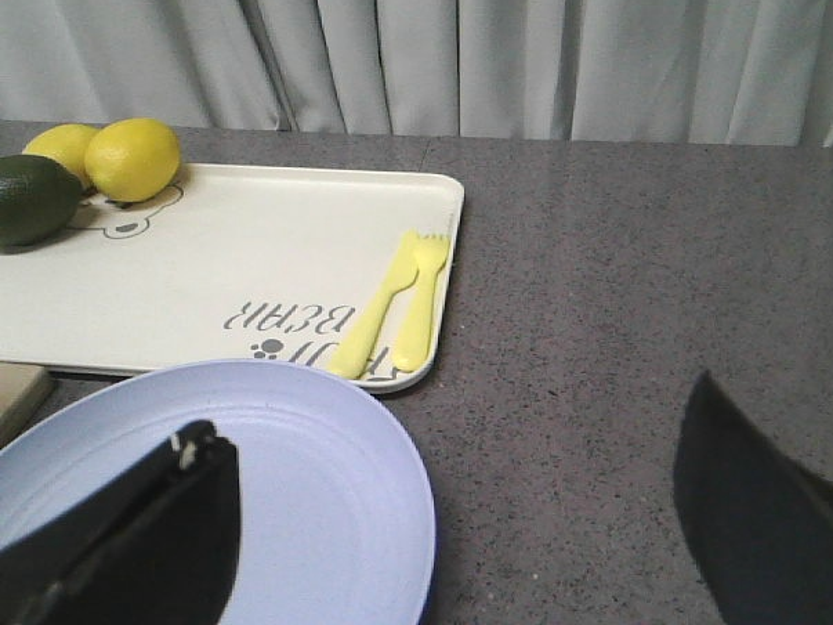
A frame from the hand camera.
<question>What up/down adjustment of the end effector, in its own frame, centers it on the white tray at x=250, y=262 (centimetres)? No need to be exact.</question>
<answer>Go 10 centimeters down.</answer>
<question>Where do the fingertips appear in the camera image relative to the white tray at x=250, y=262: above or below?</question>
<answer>The fingertips appear below the white tray at x=250, y=262 in the camera image.</answer>
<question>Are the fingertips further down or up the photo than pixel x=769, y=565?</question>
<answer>The fingertips are further up in the photo.</answer>
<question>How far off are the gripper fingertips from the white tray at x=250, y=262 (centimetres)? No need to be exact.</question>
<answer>The gap is 43 centimeters.</answer>
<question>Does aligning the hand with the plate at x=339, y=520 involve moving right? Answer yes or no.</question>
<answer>No</answer>
